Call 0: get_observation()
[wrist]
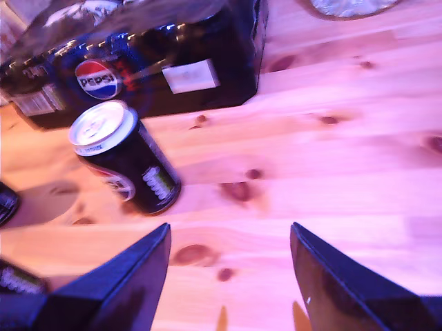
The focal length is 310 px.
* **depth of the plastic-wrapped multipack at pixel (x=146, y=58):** 38 cm
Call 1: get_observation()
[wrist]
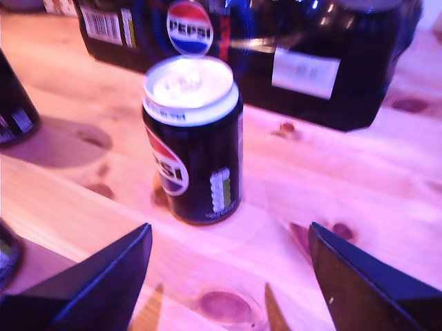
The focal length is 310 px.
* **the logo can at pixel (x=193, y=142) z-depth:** 18 cm
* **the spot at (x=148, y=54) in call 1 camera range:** 38 cm
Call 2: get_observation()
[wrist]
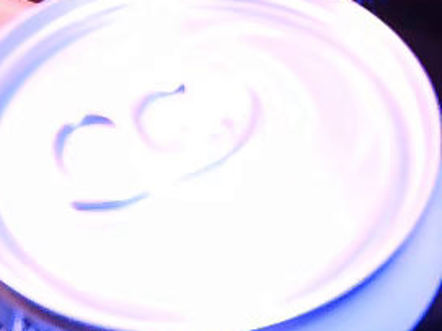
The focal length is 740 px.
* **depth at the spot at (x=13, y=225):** 7 cm
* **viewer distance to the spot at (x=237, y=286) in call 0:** 26 cm
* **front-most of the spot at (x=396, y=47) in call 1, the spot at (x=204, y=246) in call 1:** the spot at (x=204, y=246) in call 1
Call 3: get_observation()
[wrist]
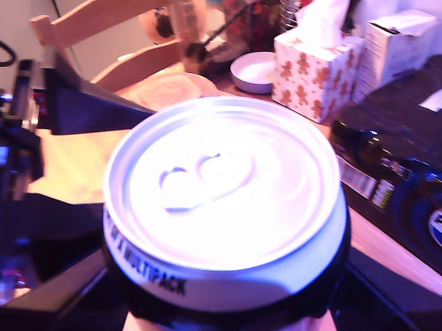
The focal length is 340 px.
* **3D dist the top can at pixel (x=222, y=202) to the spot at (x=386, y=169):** 38 cm
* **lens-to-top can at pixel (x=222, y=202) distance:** 8 cm
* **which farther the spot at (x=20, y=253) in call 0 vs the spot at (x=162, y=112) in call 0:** the spot at (x=162, y=112) in call 0
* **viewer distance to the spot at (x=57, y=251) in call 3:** 17 cm
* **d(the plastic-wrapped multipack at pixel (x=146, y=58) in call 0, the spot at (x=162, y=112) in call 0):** 8 cm
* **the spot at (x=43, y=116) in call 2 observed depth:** 8 cm
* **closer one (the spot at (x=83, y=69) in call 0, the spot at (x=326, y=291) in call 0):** the spot at (x=326, y=291) in call 0
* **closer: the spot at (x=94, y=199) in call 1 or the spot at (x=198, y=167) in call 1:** the spot at (x=198, y=167) in call 1
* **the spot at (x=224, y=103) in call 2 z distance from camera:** 8 cm
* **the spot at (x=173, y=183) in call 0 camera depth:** 33 cm
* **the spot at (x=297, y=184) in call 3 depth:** 8 cm
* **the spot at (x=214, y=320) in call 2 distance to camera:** 7 cm
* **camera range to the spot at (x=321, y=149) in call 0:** 33 cm
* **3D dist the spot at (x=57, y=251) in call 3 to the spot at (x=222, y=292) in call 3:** 14 cm
